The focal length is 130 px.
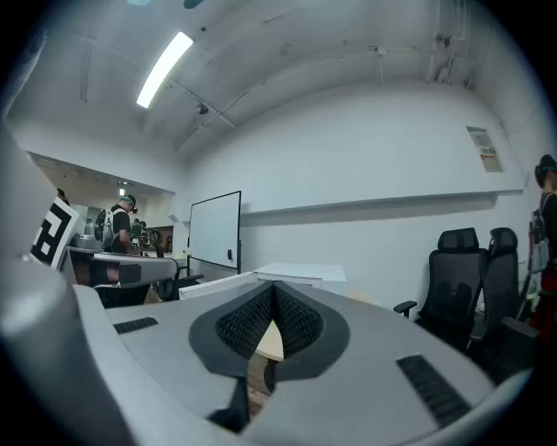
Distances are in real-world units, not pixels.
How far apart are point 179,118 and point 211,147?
855 millimetres

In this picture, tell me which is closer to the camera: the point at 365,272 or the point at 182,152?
the point at 365,272

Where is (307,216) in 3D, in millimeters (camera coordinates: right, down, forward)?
(292, -29, 1338)

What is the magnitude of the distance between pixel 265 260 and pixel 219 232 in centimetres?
66.4

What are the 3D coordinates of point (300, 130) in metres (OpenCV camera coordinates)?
(0.250, -1.050, 1.363)

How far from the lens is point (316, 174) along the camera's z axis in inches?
47.82

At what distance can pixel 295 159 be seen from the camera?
1344mm

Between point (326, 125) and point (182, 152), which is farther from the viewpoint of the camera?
point (182, 152)

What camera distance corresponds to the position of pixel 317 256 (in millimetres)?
1239

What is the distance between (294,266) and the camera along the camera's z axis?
74.9 centimetres

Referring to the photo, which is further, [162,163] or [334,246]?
[162,163]

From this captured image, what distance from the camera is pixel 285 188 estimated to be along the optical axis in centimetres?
135.9

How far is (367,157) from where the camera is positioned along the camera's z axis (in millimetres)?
997

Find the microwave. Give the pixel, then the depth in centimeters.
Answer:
(296, 274), 55.9 centimeters

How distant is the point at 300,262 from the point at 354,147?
126.3 centimetres

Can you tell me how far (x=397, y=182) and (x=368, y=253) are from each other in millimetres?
660

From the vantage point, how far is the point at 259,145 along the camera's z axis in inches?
64.34

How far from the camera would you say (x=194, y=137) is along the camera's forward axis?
2.130 meters
